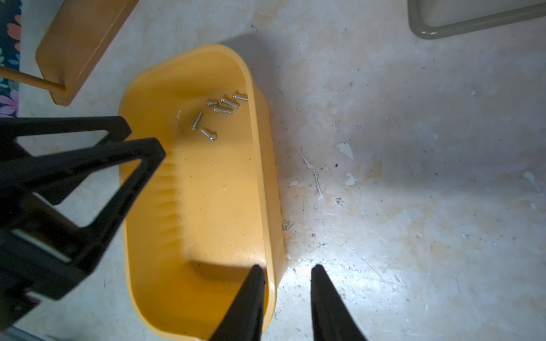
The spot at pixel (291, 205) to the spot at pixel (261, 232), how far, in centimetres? about 4.5 centimetres
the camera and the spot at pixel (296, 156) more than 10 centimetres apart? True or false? true
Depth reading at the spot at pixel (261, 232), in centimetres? about 21.7 centimetres
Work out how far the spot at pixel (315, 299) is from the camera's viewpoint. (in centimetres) about 7.7 centimetres
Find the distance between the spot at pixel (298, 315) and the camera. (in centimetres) about 20.5 centimetres
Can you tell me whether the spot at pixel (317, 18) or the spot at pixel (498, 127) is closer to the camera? the spot at pixel (498, 127)
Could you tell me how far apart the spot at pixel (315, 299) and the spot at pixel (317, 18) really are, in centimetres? about 24.0 centimetres
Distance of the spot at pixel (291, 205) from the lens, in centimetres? about 20.9 centimetres
